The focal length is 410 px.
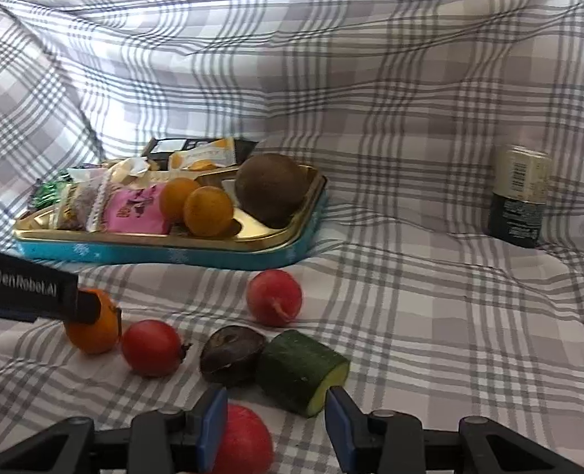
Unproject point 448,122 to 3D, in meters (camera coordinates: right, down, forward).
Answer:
(0.160, -0.121, 0.400)

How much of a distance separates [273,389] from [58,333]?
0.534 ft

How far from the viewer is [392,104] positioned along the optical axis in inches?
16.67

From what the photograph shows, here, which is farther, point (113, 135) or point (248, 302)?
point (113, 135)

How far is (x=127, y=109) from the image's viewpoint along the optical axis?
51.0cm

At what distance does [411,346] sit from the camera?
0.811ft

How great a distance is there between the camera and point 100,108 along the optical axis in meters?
0.515

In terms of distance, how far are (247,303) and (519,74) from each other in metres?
0.332

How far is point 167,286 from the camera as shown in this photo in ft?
0.971

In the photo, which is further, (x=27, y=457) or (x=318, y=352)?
(x=318, y=352)

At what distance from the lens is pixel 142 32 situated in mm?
457

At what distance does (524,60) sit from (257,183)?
283 mm

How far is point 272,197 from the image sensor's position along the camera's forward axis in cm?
34.4

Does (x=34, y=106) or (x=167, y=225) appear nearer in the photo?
(x=167, y=225)

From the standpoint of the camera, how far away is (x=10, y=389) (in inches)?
8.03

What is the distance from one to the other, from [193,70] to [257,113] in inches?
3.52

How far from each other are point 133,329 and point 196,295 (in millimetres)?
70

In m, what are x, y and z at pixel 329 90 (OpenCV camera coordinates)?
(0.041, -0.158, 0.431)

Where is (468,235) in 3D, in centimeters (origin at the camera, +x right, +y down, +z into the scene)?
(16.4, -0.5, 36.7)

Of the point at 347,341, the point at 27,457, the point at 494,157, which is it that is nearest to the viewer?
the point at 27,457

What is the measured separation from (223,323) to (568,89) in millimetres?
374

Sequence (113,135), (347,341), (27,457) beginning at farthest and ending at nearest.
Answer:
(113,135)
(347,341)
(27,457)

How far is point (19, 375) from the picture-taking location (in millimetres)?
216
